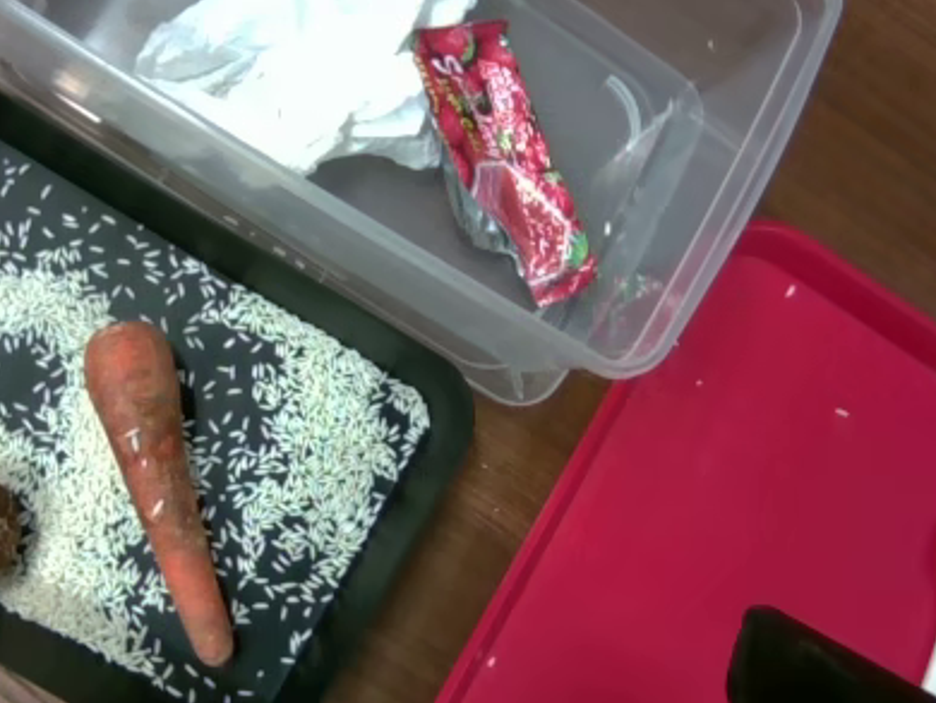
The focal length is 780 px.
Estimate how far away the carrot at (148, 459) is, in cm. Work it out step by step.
True size ≈ 13.1 cm
Opposite edges: (119, 323), (187, 638)
Size in pixels = √((187 − 119)² + (638 − 323)²) = 322 px
Depth = focal length × true size / size in pixels = 780 × 13.1 / 322 = 31.7 cm
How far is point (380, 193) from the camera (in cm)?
35.9
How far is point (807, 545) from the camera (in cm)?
36.9
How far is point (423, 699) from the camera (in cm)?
34.3
